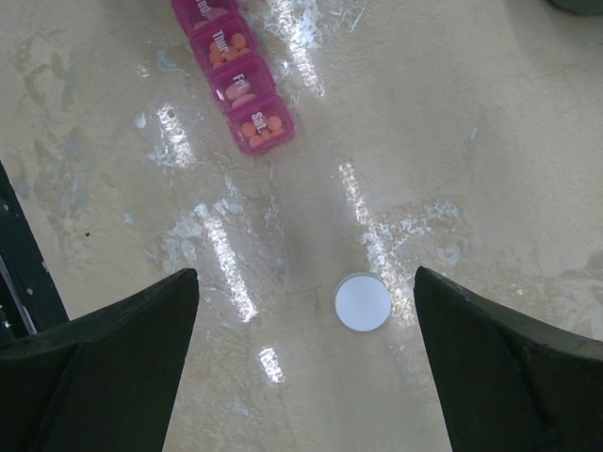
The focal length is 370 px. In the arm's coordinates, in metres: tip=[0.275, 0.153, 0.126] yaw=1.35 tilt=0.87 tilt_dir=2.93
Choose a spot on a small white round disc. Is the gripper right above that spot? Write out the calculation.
Small white round disc: pixel (363, 300)
Where the gripper would land: (308, 255)
Error right in the picture: about 0.037 m
Error up in the picture: about -0.030 m
Picture right, in the arm's axes = (cos(yaw), sin(yaw)) = (cos(1.35), sin(1.35)) = (0.219, 0.976)
Picture up, in the arm's axes = (-sin(yaw), cos(yaw)) = (-0.976, 0.219)
Move = error right * picture right + error up * picture up = 0.037 * (0.219, 0.976) + (-0.030) * (-0.976, 0.219) = (0.037, 0.030) m
New position = tip + move = (0.275, 0.153) + (0.037, 0.030) = (0.312, 0.183) m
Length of the move = sqrt(0.037^2 + 0.030^2) = 0.048 m
Lined up (within 0.02 m)? 0.048 >= 0.02, so no
